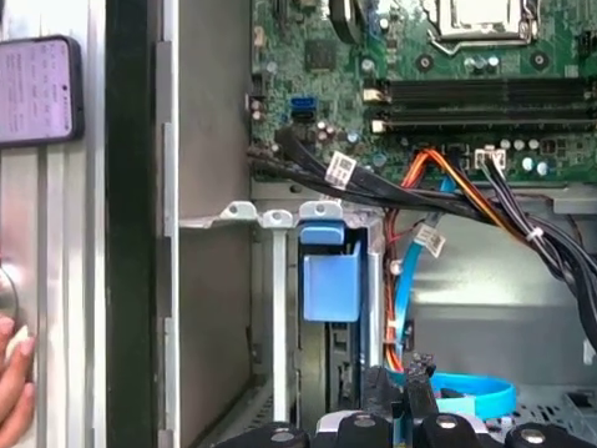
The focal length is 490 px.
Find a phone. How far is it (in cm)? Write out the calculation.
Position in the image: (24, 82)
Endpoints: (21, 40), (26, 145)
Size in the image = √((26 − 21)² + (145 − 40)²) = 105 px
Physical size ≈ 7.9 cm
Depth = focal length × physical size ÷ size in the image = 490 × 7.9 ÷ 105 = 36.9 cm
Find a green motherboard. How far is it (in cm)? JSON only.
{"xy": [481, 4], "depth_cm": 32.3}
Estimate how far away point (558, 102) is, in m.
0.317
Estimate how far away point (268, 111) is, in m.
0.340
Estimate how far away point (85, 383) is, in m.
0.379
